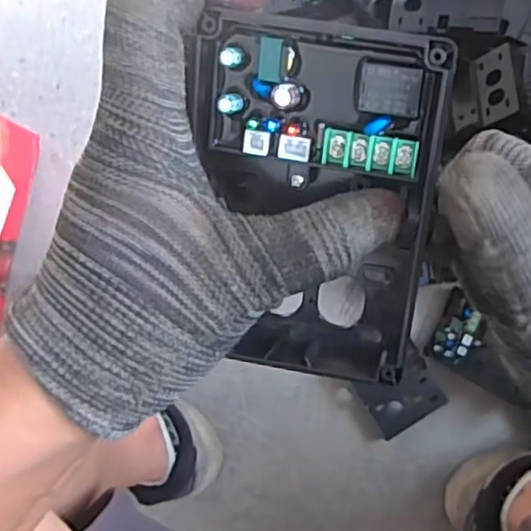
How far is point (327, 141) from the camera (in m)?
0.221
